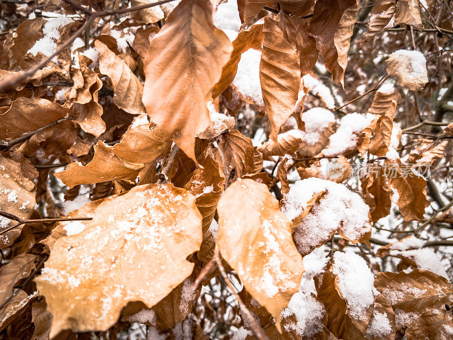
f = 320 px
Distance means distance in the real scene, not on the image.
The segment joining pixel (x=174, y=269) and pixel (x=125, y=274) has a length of 2 cm.
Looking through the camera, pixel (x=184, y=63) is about 13 cm away.
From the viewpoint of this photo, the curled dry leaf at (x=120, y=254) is 14 cm away.
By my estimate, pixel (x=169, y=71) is 13 cm from the camera.
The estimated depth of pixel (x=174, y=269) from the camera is 13 cm.
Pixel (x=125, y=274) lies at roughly 13 cm from the camera.
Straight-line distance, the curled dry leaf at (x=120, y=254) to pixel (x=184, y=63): 9 cm.
